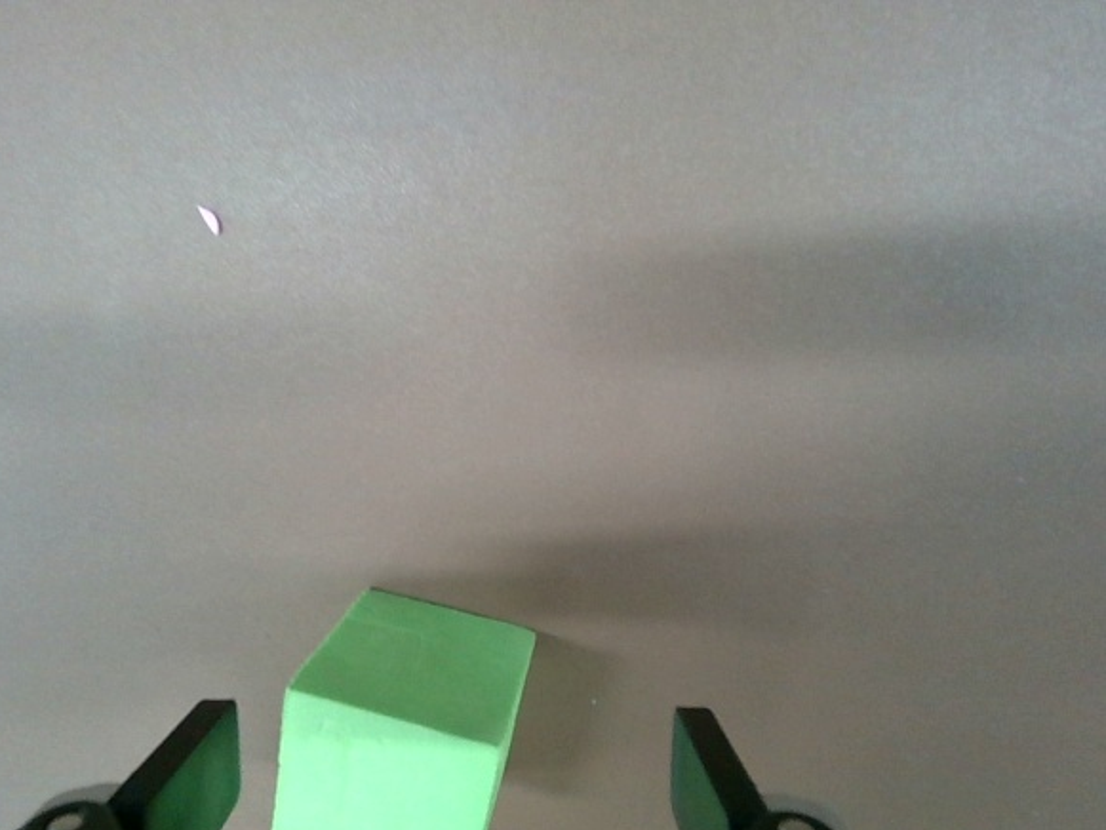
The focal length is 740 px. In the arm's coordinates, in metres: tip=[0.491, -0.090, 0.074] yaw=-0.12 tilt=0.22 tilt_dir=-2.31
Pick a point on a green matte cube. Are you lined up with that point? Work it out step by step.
Green matte cube: at (402, 743)
Going straight down, the gripper lands at: (502, 590)
Gap right in the picture ~ -0.019 m
Gap up in the picture ~ -0.017 m
Picture right, in the arm's axes = (cos(yaw), sin(yaw)) = (cos(-0.12), sin(-0.12)) = (0.993, -0.120)
Picture up, in the arm's axes = (-sin(yaw), cos(yaw)) = (0.120, 0.993)
Move = gap right * picture right + gap up * picture up = -0.019 * (0.993, -0.120) + (-0.017) * (0.120, 0.993) = (-0.021, -0.015) m
Goal = tip + move = (0.491, -0.090) + (-0.021, -0.015) = (0.470, -0.105) m
Length of the move = sqrt((-0.021)**2 + (-0.015)**2) = 0.026 m
Lined up (within 0.02 m)? 0.026 >= 0.02, so no
